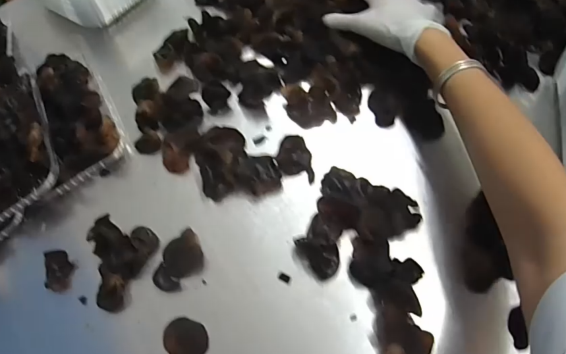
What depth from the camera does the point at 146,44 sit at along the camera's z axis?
550 mm

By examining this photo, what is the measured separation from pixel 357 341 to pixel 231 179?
0.592 ft

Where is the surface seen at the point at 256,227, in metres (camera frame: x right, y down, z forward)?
(-0.023, 0.045, 0.363)

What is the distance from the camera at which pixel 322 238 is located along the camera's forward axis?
0.338 meters

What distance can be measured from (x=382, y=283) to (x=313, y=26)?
0.293m

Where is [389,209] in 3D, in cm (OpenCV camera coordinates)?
(9.1, 2.5, 34.6)

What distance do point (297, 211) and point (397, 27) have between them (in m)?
0.208

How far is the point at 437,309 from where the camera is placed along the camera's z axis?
340mm

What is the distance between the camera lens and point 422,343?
0.294m

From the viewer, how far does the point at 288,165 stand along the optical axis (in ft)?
1.251

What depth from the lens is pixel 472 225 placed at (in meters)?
0.350

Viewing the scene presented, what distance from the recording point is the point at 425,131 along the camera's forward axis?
1.312 feet

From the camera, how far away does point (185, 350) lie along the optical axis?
1.007ft

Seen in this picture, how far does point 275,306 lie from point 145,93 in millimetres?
269

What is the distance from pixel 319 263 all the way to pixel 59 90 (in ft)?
1.098

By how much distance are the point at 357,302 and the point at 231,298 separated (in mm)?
105

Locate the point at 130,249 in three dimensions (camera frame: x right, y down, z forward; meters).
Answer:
(-0.135, 0.062, 0.345)

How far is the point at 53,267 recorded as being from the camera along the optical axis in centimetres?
34.2
